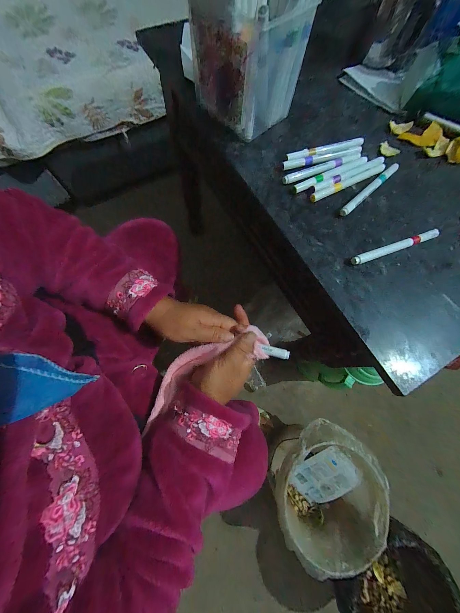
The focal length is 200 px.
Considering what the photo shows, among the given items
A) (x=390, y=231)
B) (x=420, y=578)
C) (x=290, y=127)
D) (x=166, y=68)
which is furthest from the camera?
(x=420, y=578)

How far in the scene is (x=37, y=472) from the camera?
137 millimetres

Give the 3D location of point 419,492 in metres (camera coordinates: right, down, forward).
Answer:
(0.657, 0.644, 0.709)

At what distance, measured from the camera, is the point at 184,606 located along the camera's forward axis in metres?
0.73

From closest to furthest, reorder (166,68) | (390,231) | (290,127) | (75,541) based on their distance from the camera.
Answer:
(75,541) < (390,231) < (290,127) < (166,68)

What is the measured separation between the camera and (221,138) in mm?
342

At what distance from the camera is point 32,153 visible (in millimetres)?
654

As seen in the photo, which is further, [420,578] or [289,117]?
[420,578]

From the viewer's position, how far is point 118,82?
0.67 metres

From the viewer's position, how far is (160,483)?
22.4 cm

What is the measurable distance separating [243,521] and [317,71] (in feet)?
4.07

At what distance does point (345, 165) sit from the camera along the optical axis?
1.039ft

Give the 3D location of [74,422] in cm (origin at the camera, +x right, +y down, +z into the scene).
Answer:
(-12.9, 9.6, 17.0)

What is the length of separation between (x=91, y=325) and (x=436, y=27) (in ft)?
2.42

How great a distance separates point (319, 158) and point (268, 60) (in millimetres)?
136

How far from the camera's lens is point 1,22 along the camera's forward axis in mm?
667

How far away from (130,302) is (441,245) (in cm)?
44.0

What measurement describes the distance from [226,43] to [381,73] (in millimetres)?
380

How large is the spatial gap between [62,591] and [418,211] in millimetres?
552

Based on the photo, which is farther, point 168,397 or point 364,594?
point 364,594

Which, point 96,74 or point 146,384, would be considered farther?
point 96,74

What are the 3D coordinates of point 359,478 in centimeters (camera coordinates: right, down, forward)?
(33.3, 44.2, 52.7)

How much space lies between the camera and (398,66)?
0.40 meters
